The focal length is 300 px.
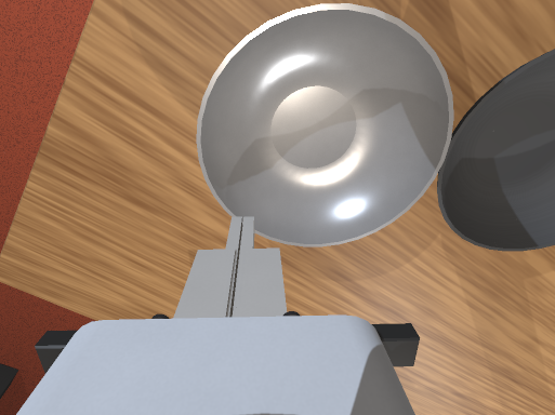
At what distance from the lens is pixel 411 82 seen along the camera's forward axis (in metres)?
0.206

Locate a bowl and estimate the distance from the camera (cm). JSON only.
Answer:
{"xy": [325, 124], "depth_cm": 24.2}

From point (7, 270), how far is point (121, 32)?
11.97 inches

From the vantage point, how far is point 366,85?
8.81 inches

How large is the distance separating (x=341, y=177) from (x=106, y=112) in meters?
0.207

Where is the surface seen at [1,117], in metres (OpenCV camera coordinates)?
(-1.004, -0.331, 1.014)

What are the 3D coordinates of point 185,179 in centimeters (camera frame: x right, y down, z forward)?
(-8.6, -2.7, 27.1)

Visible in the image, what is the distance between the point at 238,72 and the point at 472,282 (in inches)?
13.45

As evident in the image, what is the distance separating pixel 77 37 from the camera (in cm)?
88.5

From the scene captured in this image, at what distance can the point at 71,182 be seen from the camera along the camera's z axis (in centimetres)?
26.8

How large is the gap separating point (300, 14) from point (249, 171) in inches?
4.91

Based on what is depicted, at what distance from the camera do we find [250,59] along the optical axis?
0.634 ft

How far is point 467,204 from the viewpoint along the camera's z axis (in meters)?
0.275

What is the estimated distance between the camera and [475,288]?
0.359 metres

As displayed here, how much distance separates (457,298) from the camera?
0.369 m
